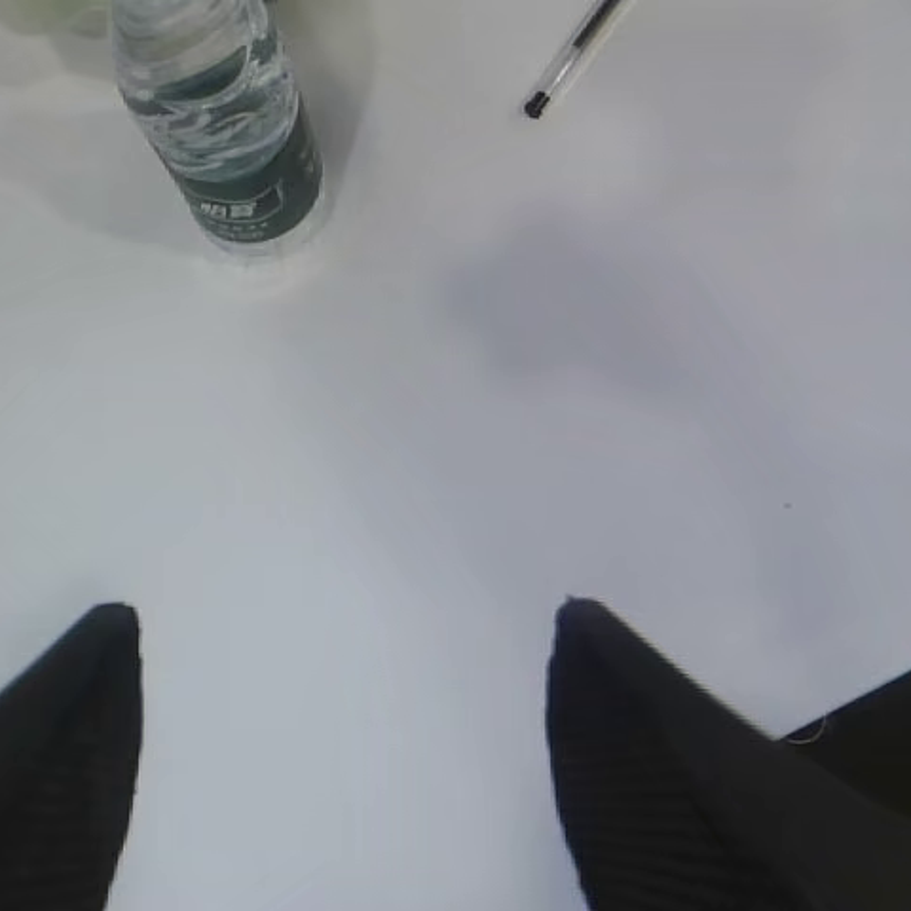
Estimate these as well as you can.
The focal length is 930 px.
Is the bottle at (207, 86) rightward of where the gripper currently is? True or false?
false
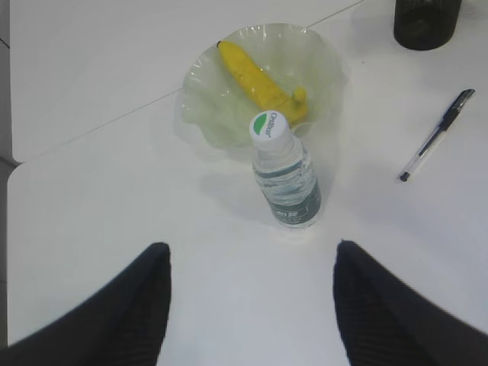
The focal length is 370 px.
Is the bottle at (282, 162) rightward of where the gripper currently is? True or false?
true
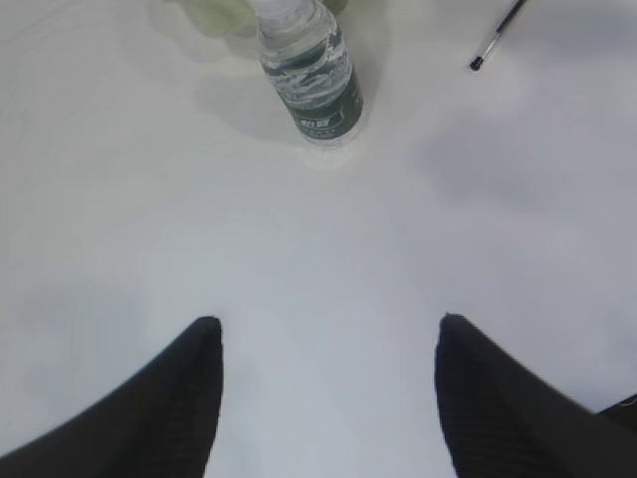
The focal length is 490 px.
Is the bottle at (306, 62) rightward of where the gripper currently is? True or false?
false
